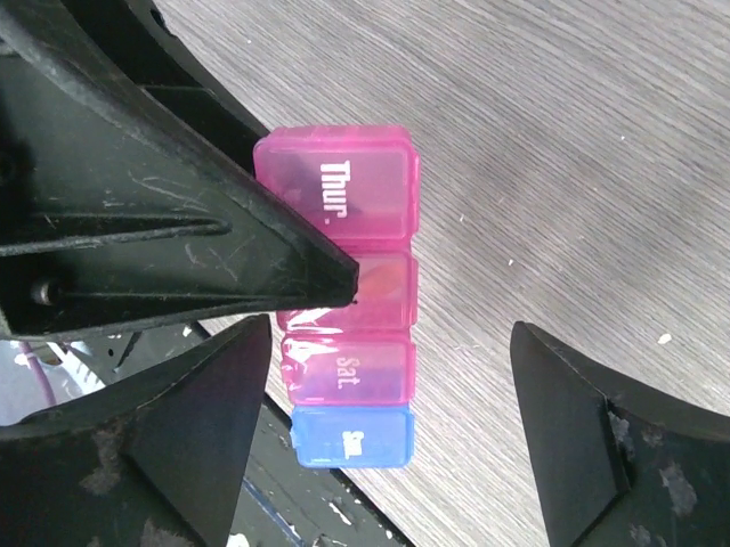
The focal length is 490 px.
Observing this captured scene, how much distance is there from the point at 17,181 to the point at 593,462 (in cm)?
13.1

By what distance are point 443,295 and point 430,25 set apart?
14.3 centimetres

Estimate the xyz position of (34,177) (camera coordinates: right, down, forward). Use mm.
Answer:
(-73, -21, 113)

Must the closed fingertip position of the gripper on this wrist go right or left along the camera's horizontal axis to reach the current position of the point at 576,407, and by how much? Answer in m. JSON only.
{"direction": "right", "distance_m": 0.034}

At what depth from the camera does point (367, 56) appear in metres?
0.274

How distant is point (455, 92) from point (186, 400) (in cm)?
21.5

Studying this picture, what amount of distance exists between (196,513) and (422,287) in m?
0.193

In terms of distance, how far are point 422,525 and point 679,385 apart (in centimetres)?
16.8

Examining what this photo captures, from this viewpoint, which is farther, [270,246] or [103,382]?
[103,382]

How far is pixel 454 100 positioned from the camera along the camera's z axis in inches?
10.03

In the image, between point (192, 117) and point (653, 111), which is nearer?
point (192, 117)

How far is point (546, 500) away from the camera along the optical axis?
0.111 m

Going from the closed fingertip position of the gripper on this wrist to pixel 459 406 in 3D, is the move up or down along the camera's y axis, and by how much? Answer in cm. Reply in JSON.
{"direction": "down", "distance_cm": 5.7}

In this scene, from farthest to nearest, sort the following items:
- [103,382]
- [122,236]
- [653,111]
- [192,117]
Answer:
[103,382] > [653,111] > [192,117] > [122,236]

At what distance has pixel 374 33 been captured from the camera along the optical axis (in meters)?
0.271

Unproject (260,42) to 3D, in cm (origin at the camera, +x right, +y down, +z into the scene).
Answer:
(-6.3, -14.1, 30.6)

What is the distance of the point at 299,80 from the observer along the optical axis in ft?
0.971

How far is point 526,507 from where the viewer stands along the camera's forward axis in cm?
26.3

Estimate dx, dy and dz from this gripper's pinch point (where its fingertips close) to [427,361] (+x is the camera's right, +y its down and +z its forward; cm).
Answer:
(2.9, 3.3, 13.1)

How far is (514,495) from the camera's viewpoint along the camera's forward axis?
26.6 cm

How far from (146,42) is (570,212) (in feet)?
0.628

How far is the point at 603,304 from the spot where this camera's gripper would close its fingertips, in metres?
0.138

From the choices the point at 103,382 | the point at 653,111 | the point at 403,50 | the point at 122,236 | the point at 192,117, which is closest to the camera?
the point at 122,236

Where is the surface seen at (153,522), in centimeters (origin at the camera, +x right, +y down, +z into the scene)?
(-3.4, 4.1, 8.2)

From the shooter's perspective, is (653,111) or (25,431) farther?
(653,111)

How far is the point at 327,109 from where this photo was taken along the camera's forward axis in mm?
290

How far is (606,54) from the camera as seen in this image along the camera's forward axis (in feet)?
0.720
